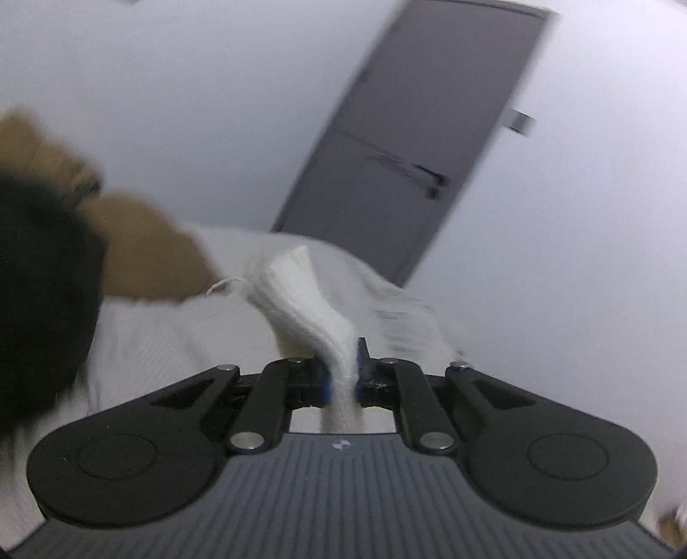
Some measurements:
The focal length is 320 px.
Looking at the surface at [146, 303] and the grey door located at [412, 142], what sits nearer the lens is the surface at [146, 303].
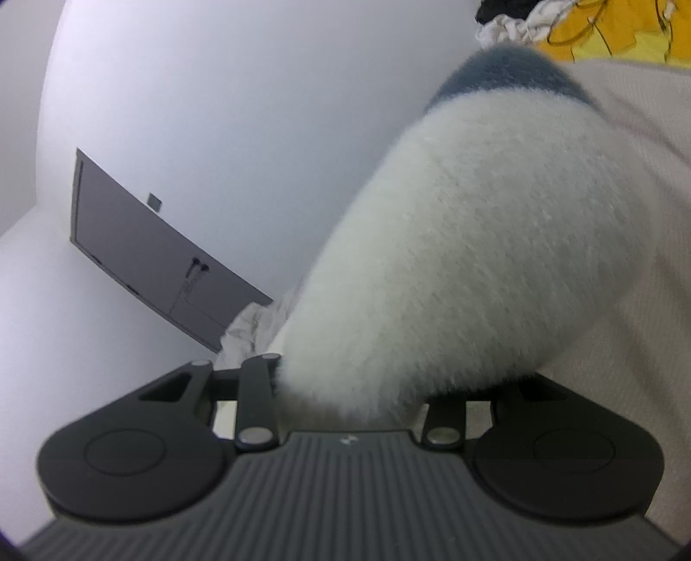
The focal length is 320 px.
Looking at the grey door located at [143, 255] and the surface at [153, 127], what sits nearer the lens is the surface at [153, 127].
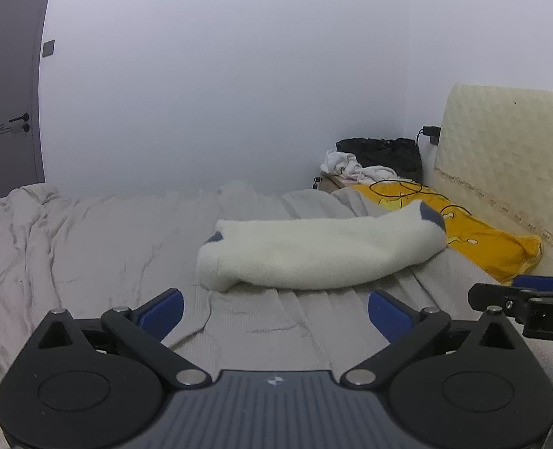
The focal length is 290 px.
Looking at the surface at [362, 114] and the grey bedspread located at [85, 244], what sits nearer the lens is the grey bedspread located at [85, 244].
